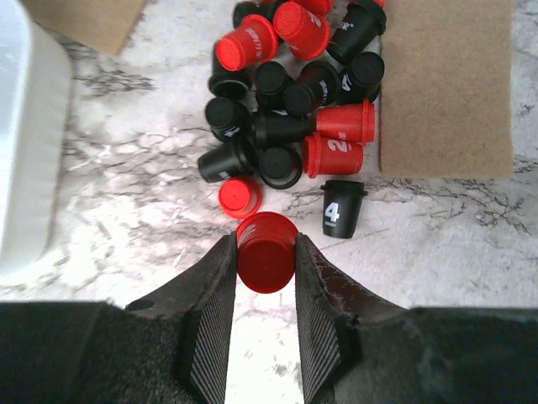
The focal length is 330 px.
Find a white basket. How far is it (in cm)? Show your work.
Pixel: (34, 63)
Edges: (35, 24), (35, 259)
Apparent span = 259 - 24 = 235 px
Physical span ≈ 19.7 cm
Distance = focal length · physical span / apparent span = 330 · 19.7 / 235 = 27.7 cm
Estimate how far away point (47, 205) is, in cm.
29.4
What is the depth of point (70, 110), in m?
0.312
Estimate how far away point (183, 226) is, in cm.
29.4
